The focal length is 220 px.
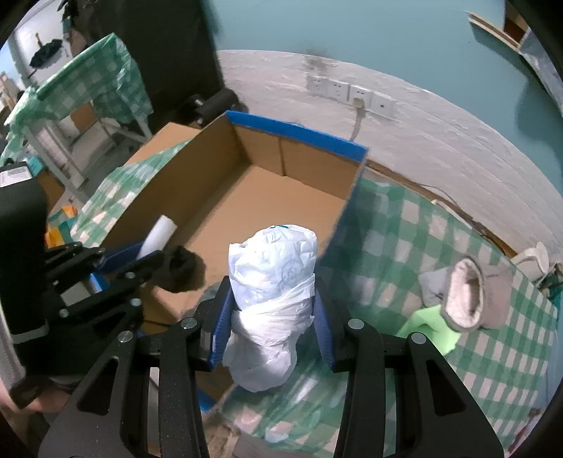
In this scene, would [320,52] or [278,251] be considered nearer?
[278,251]

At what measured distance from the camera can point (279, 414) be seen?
0.180m

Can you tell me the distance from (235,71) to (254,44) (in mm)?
208

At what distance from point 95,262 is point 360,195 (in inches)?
13.57

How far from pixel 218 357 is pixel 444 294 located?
27.1 cm

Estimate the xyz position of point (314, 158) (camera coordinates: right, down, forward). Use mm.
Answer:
(58, -96, 285)

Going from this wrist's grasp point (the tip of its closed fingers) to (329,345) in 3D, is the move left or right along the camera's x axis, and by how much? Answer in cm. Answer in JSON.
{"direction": "right", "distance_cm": 1.9}

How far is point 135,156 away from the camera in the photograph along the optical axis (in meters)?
0.452

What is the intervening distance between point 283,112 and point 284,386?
1004mm

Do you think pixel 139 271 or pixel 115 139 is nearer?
pixel 139 271

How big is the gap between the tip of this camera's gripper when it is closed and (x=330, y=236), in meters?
0.071

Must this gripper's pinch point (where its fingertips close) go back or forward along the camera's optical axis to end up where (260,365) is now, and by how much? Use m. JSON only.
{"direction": "back", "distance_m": 0.035}

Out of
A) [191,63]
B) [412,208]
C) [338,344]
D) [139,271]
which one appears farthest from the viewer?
[191,63]

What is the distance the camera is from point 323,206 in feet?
1.061

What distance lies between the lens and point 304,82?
70.9 cm

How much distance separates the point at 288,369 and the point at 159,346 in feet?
0.217

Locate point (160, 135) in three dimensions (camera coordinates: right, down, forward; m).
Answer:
(-0.290, -0.240, 0.477)

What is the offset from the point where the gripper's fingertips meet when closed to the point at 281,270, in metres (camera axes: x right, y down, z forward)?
(0.003, -0.018, -0.034)

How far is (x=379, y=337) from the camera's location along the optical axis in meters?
0.064

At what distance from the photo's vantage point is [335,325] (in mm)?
74

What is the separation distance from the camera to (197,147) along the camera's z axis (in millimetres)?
291

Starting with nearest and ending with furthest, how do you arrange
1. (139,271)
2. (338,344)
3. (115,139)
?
1. (338,344)
2. (139,271)
3. (115,139)

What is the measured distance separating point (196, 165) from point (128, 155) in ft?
3.801

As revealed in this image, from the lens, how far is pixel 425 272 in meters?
0.250

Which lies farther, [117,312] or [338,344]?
[117,312]

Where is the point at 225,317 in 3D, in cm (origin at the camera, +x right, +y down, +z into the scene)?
(-2.0, 3.9, 8.7)

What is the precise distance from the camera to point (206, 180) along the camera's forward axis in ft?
1.112
